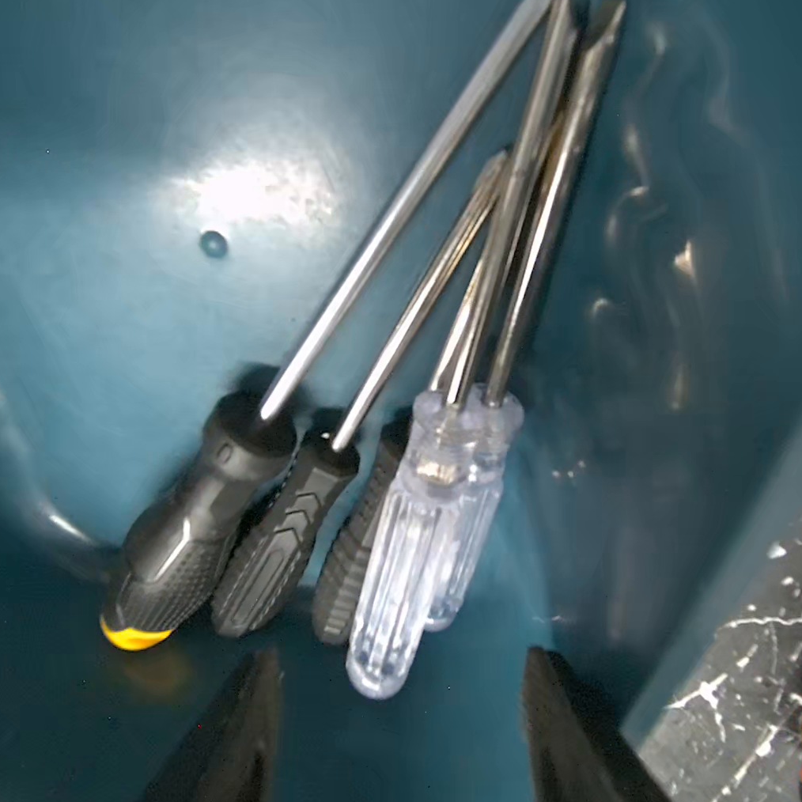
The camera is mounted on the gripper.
how much to nudge the hand left or right for the black-handled screwdriver near column 269, row 561
In cm, please. A rough figure will do. Answer in a sentence.
The left/right gap between the gripper fingers and the black-handled screwdriver near column 269, row 561 measures 4 cm to the left.
Distance the end effector must still advance to draw level with the black-handled screwdriver near column 269, row 561 (cm)? A rough figure will do. Answer in a sentence.
The approach-axis offset between the TCP and the black-handled screwdriver near column 269, row 561 is 4 cm.
